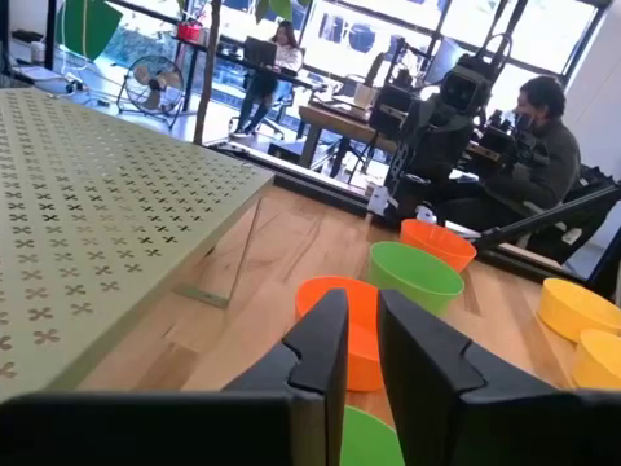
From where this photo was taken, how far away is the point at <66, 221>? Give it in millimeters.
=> Roughly 195 mm from the viewpoint.
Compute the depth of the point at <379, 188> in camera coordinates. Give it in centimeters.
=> Approximately 81 cm.
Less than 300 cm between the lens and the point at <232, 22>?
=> No.
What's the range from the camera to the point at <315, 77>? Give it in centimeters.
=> About 436 cm.
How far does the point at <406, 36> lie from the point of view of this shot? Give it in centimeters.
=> It's roughly 389 cm from the lens.
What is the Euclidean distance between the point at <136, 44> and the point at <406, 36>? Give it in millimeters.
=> My estimate is 2662 mm.
